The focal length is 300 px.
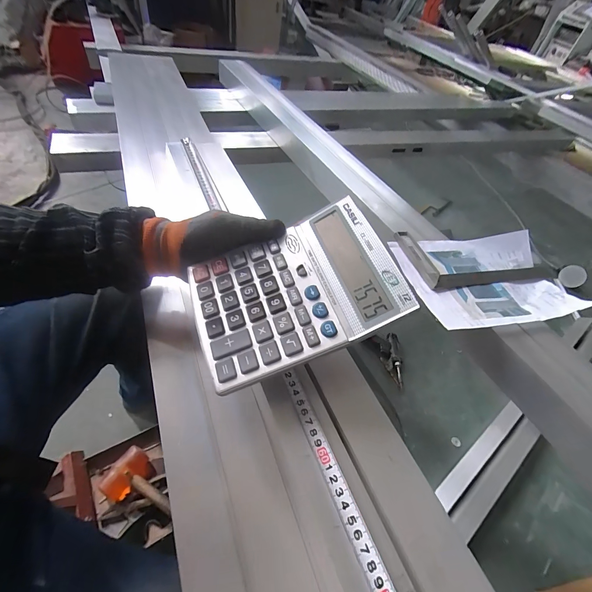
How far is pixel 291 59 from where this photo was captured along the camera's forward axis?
2.015 metres

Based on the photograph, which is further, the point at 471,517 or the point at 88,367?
the point at 471,517

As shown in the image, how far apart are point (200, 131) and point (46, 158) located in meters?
1.237

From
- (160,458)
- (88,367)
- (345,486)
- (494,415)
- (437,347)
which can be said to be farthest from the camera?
(437,347)

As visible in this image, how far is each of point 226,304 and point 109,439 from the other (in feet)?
2.736

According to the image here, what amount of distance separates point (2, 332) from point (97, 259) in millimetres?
284

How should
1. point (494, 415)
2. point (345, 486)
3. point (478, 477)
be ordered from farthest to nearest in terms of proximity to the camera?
1. point (494, 415)
2. point (478, 477)
3. point (345, 486)

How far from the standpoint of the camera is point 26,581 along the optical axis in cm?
31.5

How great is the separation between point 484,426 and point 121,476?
3.575ft

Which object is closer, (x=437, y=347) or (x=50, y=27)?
(x=437, y=347)

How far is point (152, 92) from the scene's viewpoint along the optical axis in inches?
32.56

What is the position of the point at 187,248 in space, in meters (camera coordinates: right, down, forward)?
(-0.113, -0.050, 0.318)

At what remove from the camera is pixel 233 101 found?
110.0 cm

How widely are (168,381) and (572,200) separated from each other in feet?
5.588

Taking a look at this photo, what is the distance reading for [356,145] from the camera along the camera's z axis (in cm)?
101.0

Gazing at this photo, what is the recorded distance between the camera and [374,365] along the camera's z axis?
3.864ft

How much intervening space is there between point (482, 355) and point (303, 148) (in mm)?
641

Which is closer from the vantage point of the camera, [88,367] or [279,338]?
[279,338]

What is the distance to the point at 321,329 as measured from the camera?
0.274 meters

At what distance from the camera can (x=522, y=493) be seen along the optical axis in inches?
37.67

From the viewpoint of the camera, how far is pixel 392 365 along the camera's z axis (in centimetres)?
114.5

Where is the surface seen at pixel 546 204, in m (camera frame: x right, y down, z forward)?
(1.543, -0.562, 1.879)

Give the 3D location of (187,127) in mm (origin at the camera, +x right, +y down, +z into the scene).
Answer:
(-287, -446, 805)
